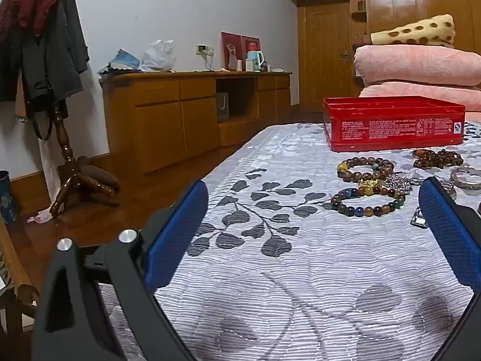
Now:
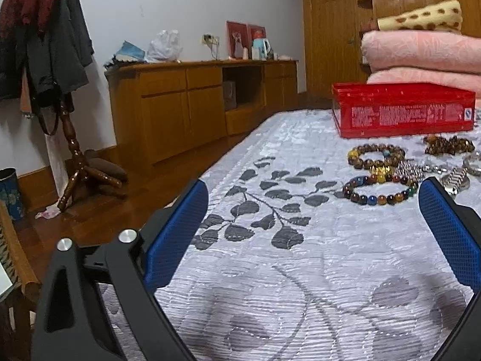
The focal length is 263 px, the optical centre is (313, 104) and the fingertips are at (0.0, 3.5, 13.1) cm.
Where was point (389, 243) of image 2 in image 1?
[374, 252]
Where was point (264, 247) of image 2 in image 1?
[253, 254]
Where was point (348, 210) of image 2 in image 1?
[335, 220]
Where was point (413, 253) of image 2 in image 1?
[398, 262]
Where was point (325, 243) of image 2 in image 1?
[313, 251]
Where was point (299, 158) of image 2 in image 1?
[289, 170]
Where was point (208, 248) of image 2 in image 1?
[200, 255]
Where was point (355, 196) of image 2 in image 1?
[343, 208]
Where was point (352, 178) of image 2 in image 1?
[340, 190]
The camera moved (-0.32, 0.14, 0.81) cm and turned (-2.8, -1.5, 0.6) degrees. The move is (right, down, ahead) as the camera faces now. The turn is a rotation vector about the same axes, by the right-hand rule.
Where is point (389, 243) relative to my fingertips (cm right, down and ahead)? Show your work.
Match in image 1: (374, 252)
Lens distortion: too large to triangulate
Depth ≈ 15.0 cm
Right of the camera ≈ 4.9 cm
Down from the camera ≈ 9.1 cm
Offset = (right, down, depth) - fingertips = (4.9, 9.1, 15.0) - (0.0, 3.5, 13.1) = (4.9, 5.6, 1.9) cm
Is that point where the fingertips would close? no
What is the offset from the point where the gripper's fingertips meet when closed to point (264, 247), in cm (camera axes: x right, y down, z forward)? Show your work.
Match in image 1: (253, 254)
Lens distortion: too large to triangulate
Depth ≈ 15.1 cm
Right of the camera ≈ -3.2 cm
Down from the camera ≈ 9.3 cm
Offset = (right, down, depth) - fingertips = (-3.2, 9.3, 15.1) - (0.0, 3.5, 13.1) = (-3.2, 5.8, 2.0) cm
Is that point where the fingertips would close? no
